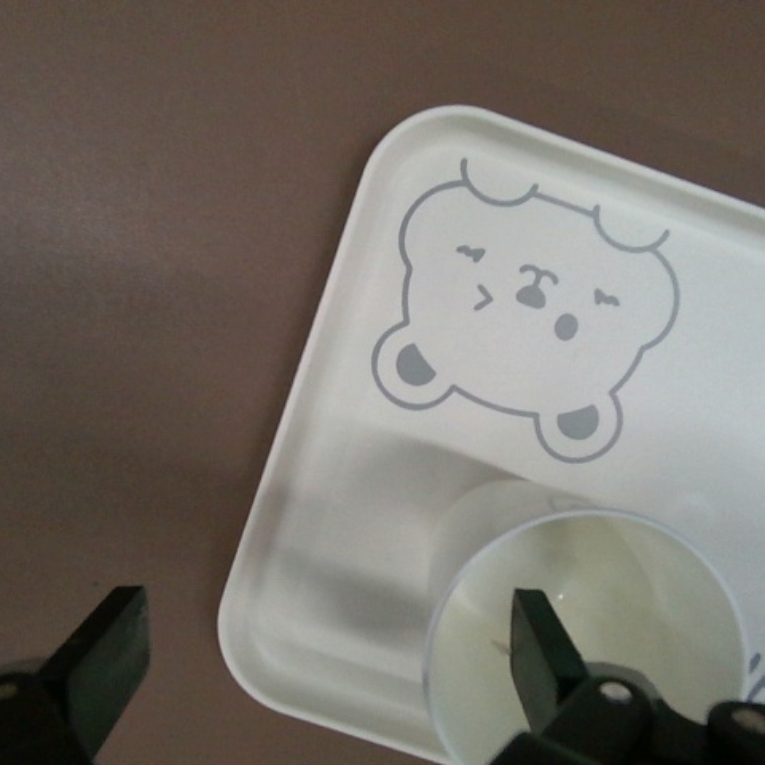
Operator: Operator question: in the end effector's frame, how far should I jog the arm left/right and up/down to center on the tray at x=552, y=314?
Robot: 7.6 centimeters to the right; 8.4 centimeters up.
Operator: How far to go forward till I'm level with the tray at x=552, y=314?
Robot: 6.4 centimeters.
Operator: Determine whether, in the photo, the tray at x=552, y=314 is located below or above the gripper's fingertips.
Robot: Above.
